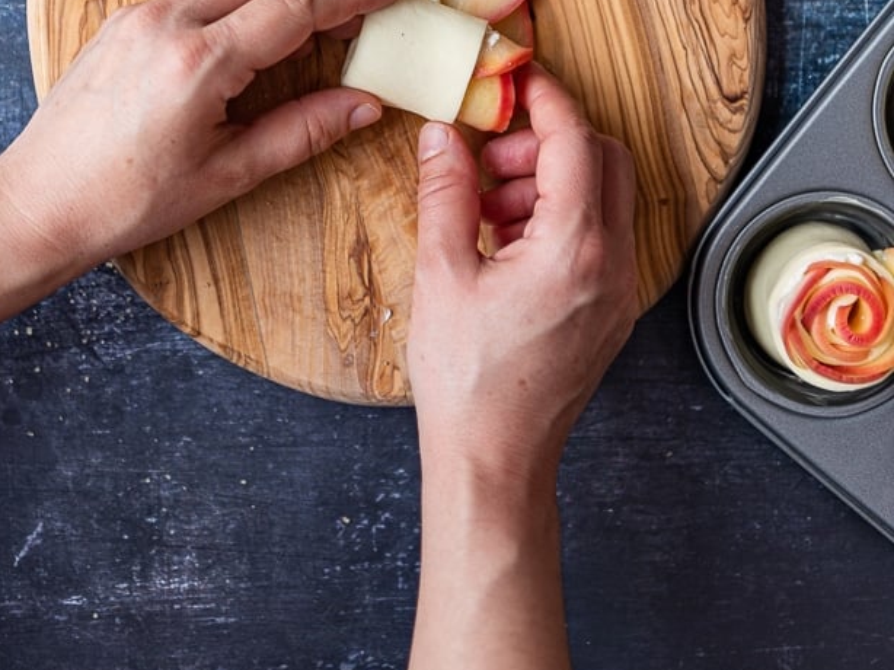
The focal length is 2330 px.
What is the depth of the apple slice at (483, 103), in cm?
89.5
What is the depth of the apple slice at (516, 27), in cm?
91.9
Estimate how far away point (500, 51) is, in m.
0.892
